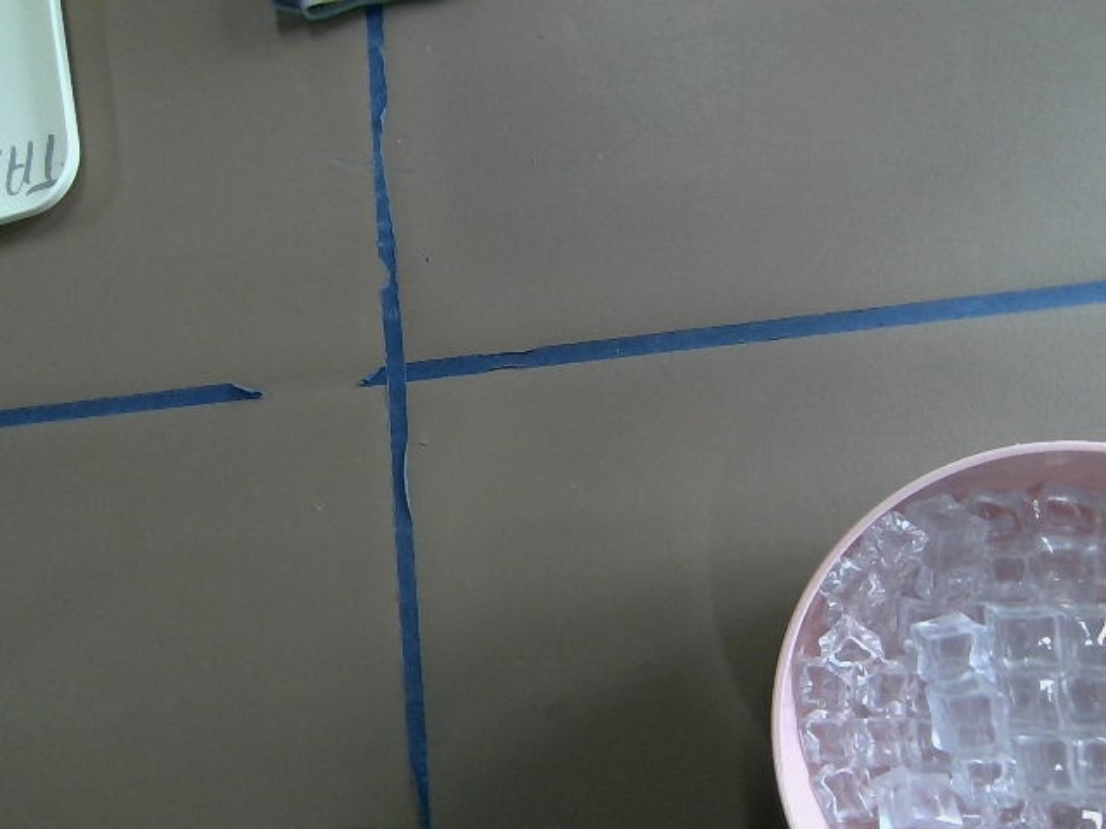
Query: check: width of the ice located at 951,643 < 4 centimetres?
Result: yes
